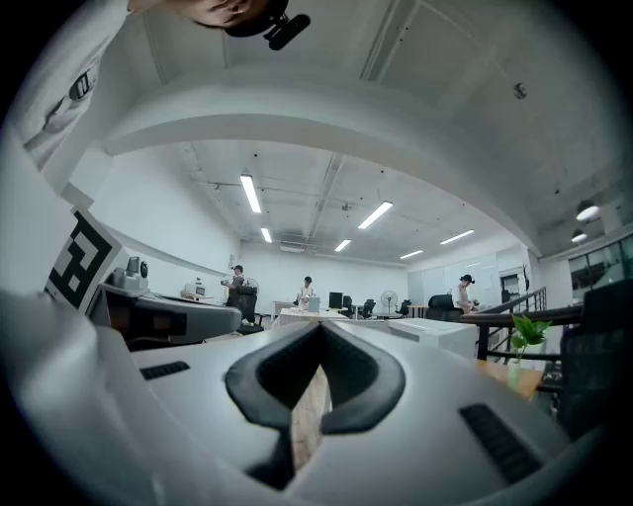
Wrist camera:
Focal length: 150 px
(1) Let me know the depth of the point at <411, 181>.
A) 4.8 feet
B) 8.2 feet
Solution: B
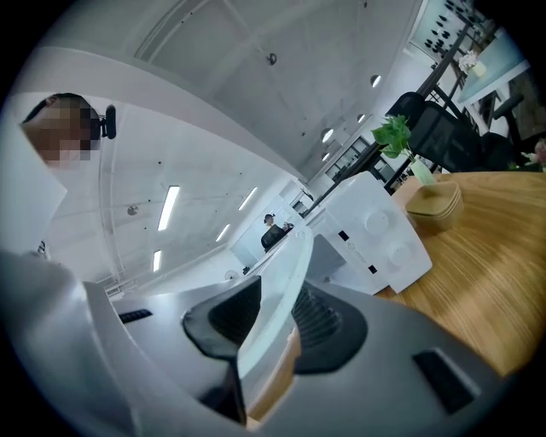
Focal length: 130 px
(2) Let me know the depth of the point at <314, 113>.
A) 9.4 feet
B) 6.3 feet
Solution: A
